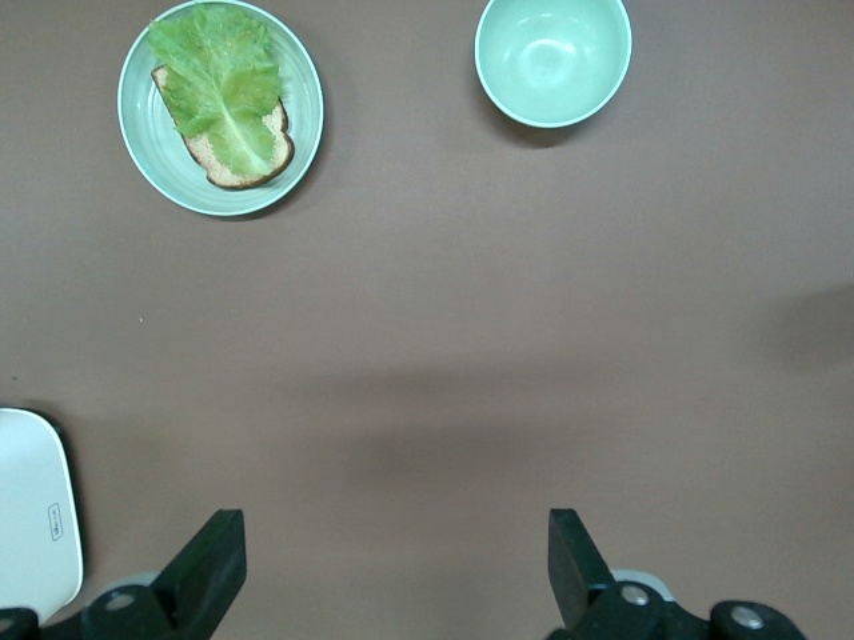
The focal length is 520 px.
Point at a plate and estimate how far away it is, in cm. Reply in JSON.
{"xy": [162, 156], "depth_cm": 50.9}
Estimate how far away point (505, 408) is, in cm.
54.6
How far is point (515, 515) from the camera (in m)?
0.56
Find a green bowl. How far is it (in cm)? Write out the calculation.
Location: (550, 56)
Edges: (475, 64), (627, 64)
Apparent span = 627 - 475 = 152 px
Physical span: about 13.2 cm
Distance from the camera = focal length * physical span / apparent span = 520 * 13.2 / 152 = 45.2 cm
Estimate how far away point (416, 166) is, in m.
0.52
